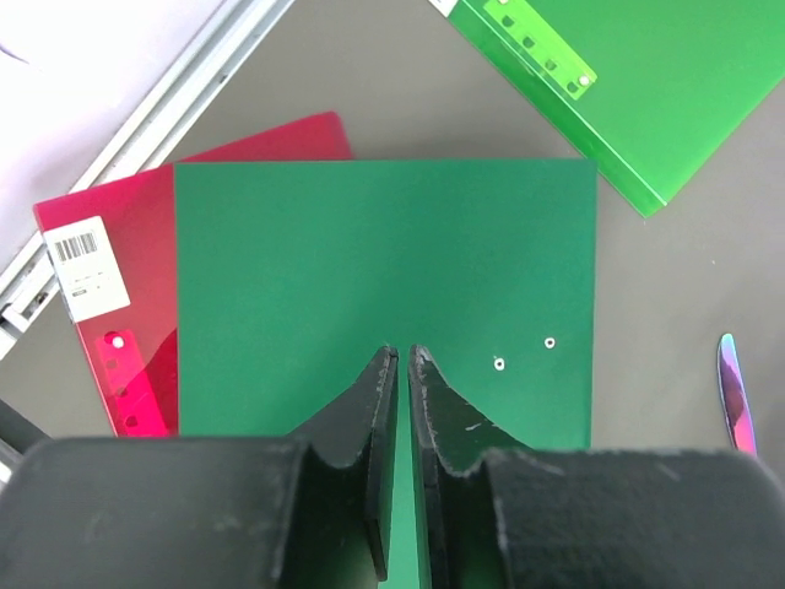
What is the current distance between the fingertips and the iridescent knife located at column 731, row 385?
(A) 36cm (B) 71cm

A

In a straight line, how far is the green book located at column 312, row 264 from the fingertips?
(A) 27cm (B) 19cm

B

